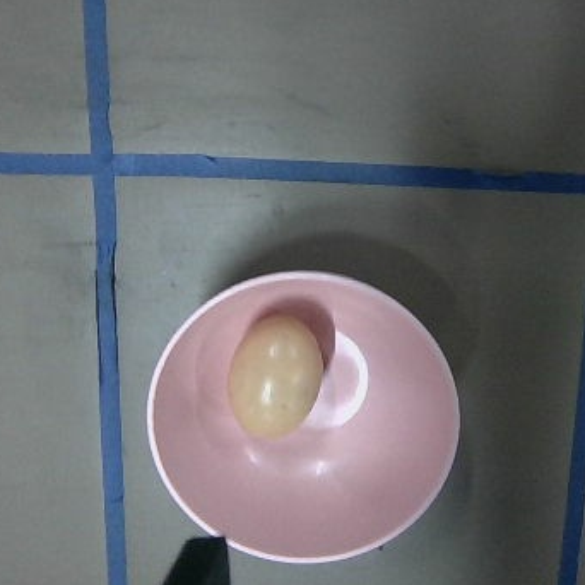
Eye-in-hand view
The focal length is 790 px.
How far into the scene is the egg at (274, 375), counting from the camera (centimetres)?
35.4 cm.

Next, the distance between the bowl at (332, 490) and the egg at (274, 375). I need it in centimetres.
7.0 cm.

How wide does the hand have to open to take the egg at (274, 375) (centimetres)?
4.2 cm.

